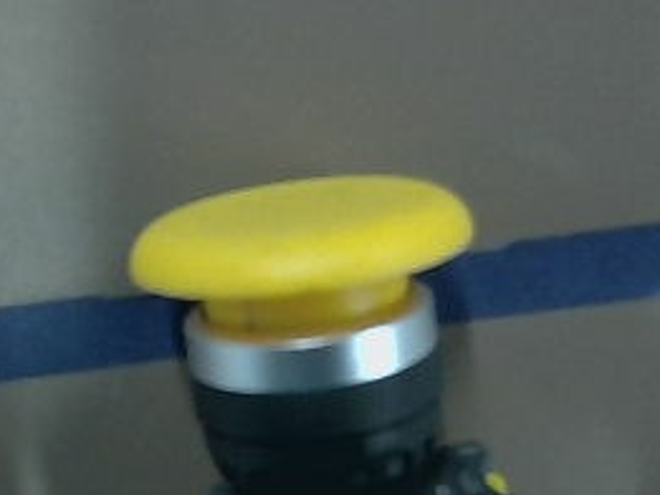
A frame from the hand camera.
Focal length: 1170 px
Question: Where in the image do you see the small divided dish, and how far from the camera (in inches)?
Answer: no small divided dish in this image

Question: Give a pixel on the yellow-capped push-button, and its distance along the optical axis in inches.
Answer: [304, 261], 5 in

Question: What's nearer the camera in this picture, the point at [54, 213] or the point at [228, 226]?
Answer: the point at [228, 226]

